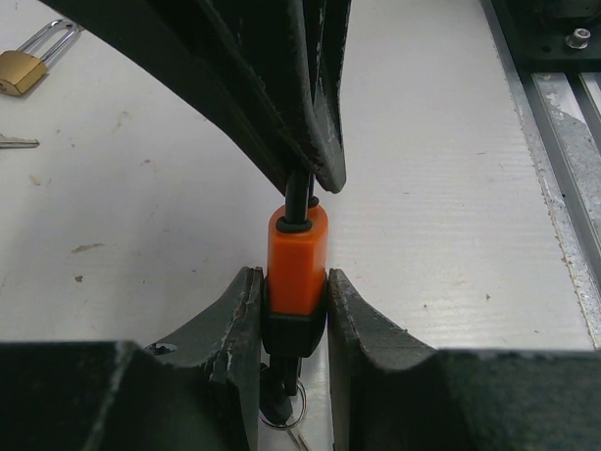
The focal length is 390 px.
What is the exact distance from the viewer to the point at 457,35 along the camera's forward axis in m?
0.262

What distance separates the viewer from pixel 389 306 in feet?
0.564

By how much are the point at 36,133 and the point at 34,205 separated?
0.172 ft

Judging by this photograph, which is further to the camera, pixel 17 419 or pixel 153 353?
pixel 153 353

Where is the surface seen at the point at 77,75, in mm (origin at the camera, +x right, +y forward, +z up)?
(-146, 250, 98)

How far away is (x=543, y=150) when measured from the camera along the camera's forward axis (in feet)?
0.710

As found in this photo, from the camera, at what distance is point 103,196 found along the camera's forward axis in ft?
0.668

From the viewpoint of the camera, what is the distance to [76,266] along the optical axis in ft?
0.604

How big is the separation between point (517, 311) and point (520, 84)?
0.495 feet

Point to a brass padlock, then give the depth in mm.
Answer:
[19,70], 236 mm

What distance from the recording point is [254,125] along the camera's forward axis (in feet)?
0.314

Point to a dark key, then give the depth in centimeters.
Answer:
[281,386], 13.9 centimeters

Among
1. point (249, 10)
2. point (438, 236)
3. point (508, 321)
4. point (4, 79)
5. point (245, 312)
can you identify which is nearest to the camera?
point (249, 10)

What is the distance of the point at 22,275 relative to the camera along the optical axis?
18.2 centimetres

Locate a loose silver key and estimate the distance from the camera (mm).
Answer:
(3, 143), 221 mm

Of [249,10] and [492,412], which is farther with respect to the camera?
[249,10]

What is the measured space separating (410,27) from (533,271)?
0.184 meters

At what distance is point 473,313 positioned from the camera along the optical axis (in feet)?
0.557

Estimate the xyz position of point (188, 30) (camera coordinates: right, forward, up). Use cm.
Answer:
(-2.1, 7.3, 3.7)

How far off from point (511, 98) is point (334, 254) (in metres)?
0.152
